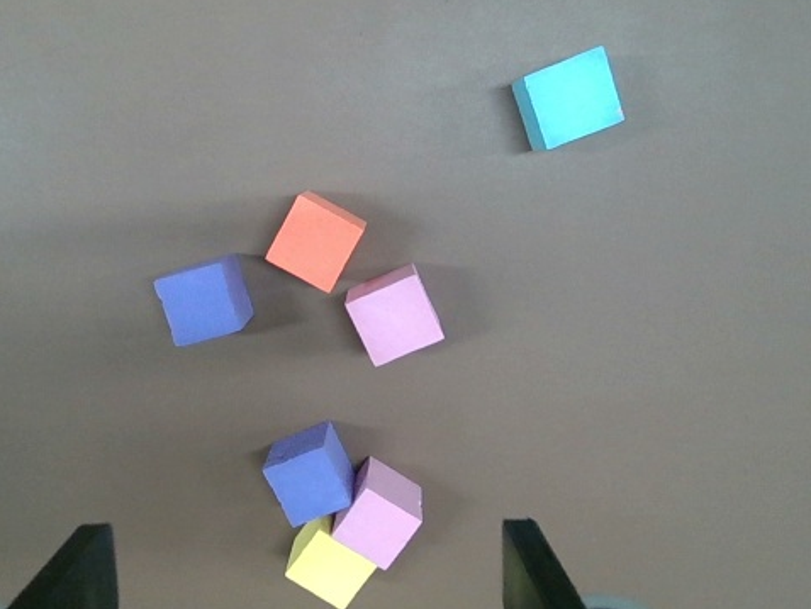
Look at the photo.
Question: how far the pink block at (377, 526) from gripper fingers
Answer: 43.7 cm

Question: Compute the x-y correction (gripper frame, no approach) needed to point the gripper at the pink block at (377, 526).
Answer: 3.5 cm right, then 19.2 cm down

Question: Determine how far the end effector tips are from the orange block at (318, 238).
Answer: 37.1 cm

